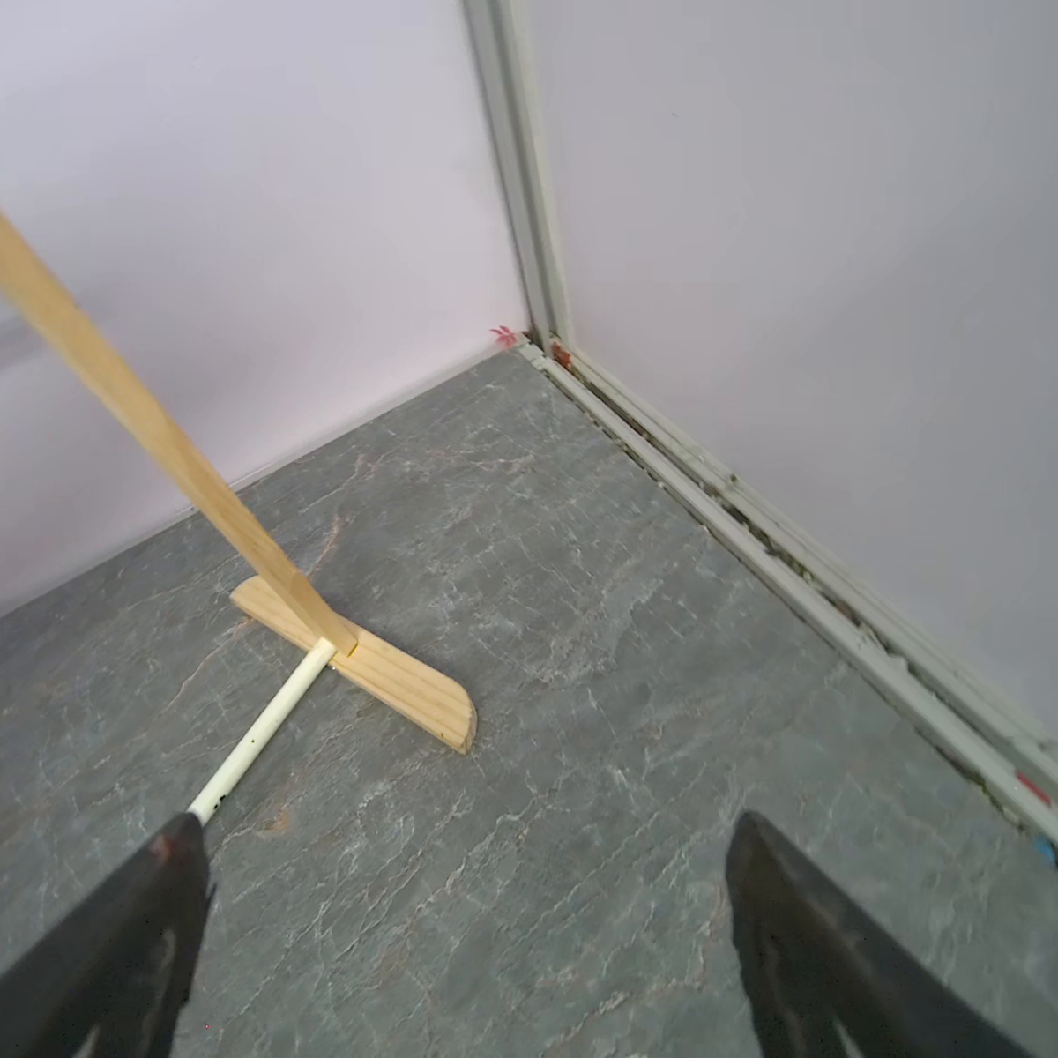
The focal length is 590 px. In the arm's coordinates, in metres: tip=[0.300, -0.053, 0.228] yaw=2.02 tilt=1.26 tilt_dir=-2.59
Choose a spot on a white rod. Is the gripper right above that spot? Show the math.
White rod: pixel (224, 780)
Spot straight below the gripper: (625, 1034)
Error right in the image ≈ -0.207 m
Error up in the image ≈ 0.109 m
Image right, in the arm's axes = (cos(yaw), sin(yaw)) = (cos(2.02), sin(2.02)) = (-0.434, 0.901)
Image up, in the arm's axes = (-sin(yaw), cos(yaw)) = (-0.901, -0.434)
Move = error right * image right + error up * image up = -0.207 * (-0.434, 0.901) + 0.109 * (-0.901, -0.434) = (-0.008, -0.234) m
New position = tip + move = (0.300, -0.053) + (-0.008, -0.234) = (0.292, -0.287) m
Length of the move = sqrt((-0.008)^2 + (-0.234)^2) = 0.234 m
Lined up (within 0.02 m)? 0.234 >= 0.02, so no
